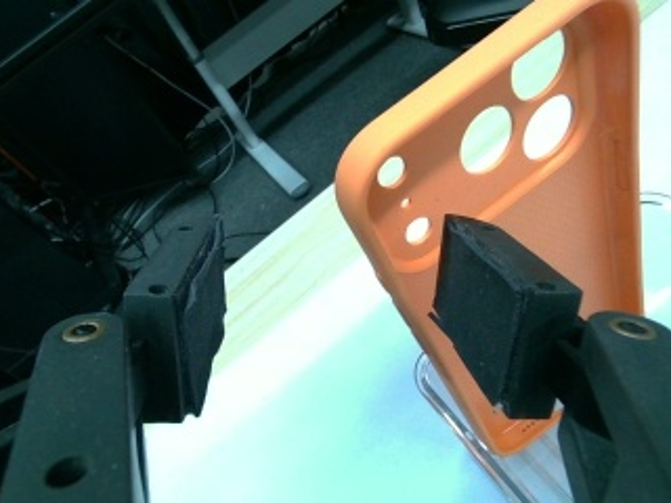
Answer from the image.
How far is the case @ (529, 198) from where the picture was taken?
(1) 0.127 meters
(2) 0.071 meters
Answer:
(1) 0.127 meters
is pixel (296, 321) closer than 0.49 meters to the camera
(1) Yes
(2) No
Answer:
(1) Yes
Does pixel (353, 403) appear deeper in the image than pixel (590, 63)?
(1) Yes
(2) No
Answer:
(1) Yes
How far back from the lens is pixel (609, 95)?
(1) 0.502 meters
(2) 0.240 meters
(3) 0.115 meters
Answer:
(3) 0.115 meters
Depth of pixel (32, 319) from the viewer?
(1) 0.614 meters
(2) 1.148 meters
(3) 2.148 meters
(4) 0.328 meters
Answer:
(2) 1.148 meters
Which sits in front relative to the camera, pixel (277, 206) or pixel (439, 351)?
(1) pixel (439, 351)
(2) pixel (277, 206)
Answer:
(1) pixel (439, 351)
So how far is the case @ (529, 198) from pixel (609, 95)?
(1) 0.030 meters
(2) 0.073 meters
(3) 0.047 meters
(4) 0.019 meters
Answer:
(1) 0.030 meters
Could you tell me how far apart pixel (277, 206) and pixel (353, 403) really are?
(1) 0.677 meters
(2) 1.205 meters
Answer:
(2) 1.205 meters
